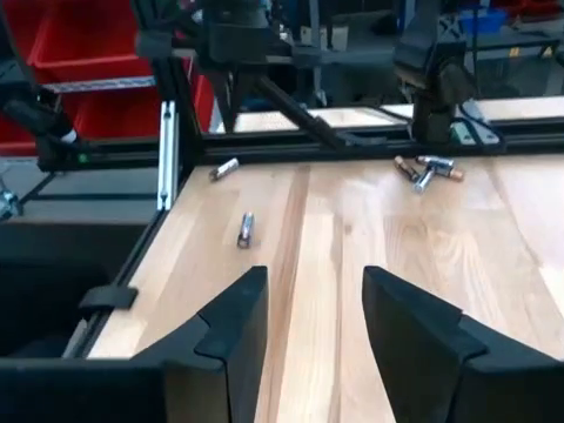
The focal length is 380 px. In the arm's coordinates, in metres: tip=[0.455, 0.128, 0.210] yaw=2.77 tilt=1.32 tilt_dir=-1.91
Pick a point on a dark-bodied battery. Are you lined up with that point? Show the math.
Dark-bodied battery: at (247, 227)
Spot straight below the gripper: below the image
Error right in the image ≈ -0.082 m
Error up in the image ≈ 0.289 m
Image right, in the arm's axes = (cos(yaw), sin(yaw)) = (cos(2.77), sin(2.77)) = (-0.932, 0.363)
Image up, in the arm's axes = (-sin(yaw), cos(yaw)) = (-0.363, -0.932)
Move = error right · image right + error up · image up = -0.082 · (-0.932, 0.363) + 0.289 · (-0.363, -0.932) = (-0.028, -0.299) m
Target = tip + move = (0.455, 0.128) + (-0.028, -0.299) = (0.427, -0.171) m
Distance to move = √((-0.028)² + (-0.299)²) = 0.300 m
Lined up (within 0.02 m)? 0.300 ≥ 0.02, so no
